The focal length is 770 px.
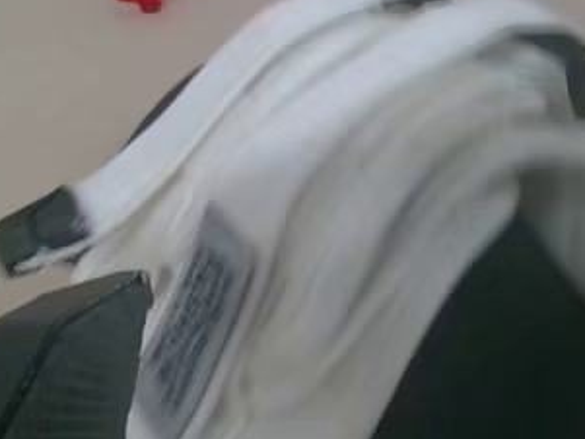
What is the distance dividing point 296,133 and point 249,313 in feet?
0.101

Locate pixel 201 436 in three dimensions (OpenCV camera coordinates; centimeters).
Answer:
(-1.5, 3.5, 12.5)

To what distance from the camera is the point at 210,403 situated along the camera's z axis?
0.125 m

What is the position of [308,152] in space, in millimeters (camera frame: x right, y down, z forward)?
(3, -11, 122)

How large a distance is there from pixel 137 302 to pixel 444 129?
5.4 centimetres

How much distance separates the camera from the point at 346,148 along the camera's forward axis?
0.120m

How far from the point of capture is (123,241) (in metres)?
0.154

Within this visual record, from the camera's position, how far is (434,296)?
0.115m

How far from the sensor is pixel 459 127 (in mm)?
120

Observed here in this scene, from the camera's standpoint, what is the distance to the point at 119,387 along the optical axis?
9.3cm

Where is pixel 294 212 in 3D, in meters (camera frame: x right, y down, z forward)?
(0.000, -0.001, 0.119)

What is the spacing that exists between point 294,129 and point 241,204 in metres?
0.015

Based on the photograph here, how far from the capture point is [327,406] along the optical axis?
4.55 inches

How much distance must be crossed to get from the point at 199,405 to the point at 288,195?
38 mm

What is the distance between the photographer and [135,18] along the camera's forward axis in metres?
0.321

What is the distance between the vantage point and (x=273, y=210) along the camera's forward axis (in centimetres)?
12.1

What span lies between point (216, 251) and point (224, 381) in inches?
0.82
